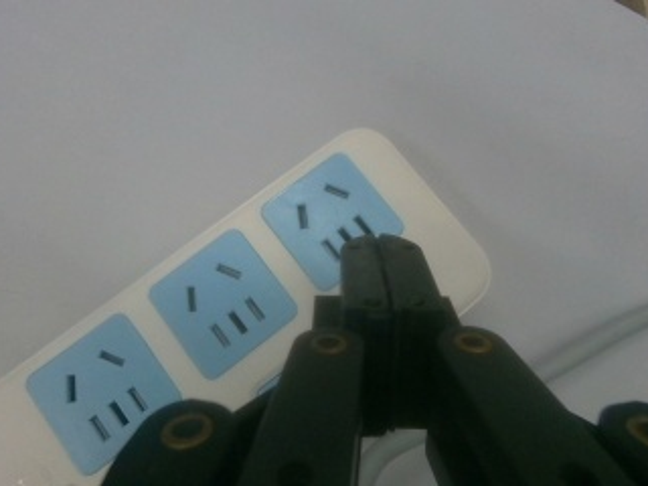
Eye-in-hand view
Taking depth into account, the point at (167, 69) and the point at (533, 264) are 16.7 cm apart.
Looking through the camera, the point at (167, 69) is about 18.3 cm away.
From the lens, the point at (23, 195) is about 17.2 cm away.
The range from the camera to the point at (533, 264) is 16.8 cm.
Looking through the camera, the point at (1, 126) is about 17.8 cm away.
